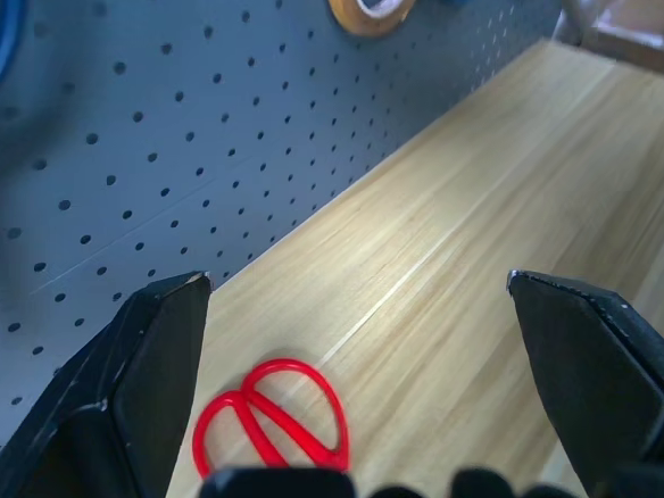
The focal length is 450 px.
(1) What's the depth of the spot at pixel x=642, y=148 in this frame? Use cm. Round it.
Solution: 46 centimetres.
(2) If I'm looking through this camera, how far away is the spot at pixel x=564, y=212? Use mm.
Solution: 400 millimetres.
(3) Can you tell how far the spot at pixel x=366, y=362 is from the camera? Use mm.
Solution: 301 millimetres.
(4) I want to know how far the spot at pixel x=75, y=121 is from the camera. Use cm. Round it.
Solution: 19 centimetres.
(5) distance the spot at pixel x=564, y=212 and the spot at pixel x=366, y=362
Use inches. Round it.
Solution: 9 inches.
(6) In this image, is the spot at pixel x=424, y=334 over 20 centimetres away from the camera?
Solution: Yep.
